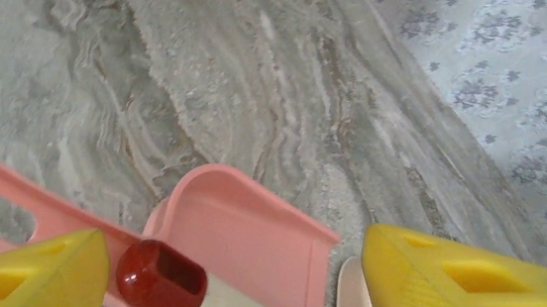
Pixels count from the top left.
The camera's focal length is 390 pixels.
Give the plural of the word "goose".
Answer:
The plural of "goose" is "geese".
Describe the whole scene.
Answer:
A grey surface with wavy, marble-like veins fills most of the view, and a pale fabric with a floral pattern is in the upper right corner. At the bottom are a pink plastic item, a glossy red piece and part of a cream-coloured object. Two yellow gripper fingers come in from the lower corners.
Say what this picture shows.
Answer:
A gripper with yellow fingers is above a grey marbled surface, near a pink plastic scoop-like object and a shiny red piece.
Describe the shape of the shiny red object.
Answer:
It is rounded, roughly like a short cylinder, with a dark recess at one end.
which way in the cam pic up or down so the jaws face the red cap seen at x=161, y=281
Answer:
down
